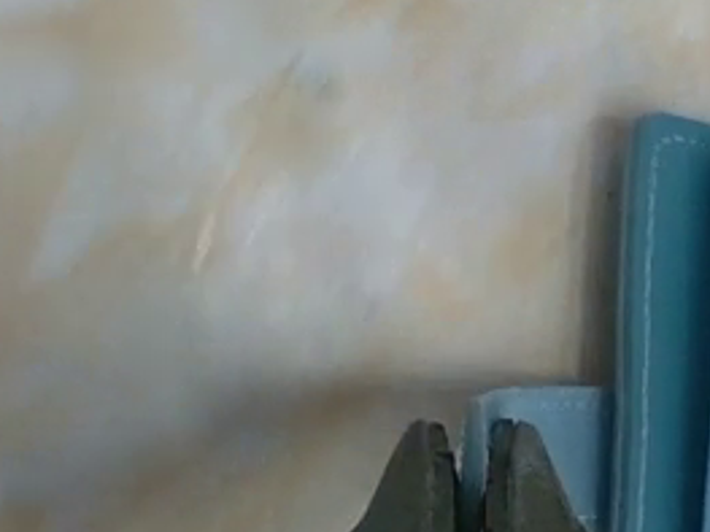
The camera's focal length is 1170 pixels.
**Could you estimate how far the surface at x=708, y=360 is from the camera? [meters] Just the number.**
0.175

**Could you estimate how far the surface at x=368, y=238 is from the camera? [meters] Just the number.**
0.159

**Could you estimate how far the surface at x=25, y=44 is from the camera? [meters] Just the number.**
0.141

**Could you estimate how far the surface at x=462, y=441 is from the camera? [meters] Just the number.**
0.165

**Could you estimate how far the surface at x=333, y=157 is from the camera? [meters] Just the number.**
0.157

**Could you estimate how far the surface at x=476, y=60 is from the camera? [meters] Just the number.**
0.167

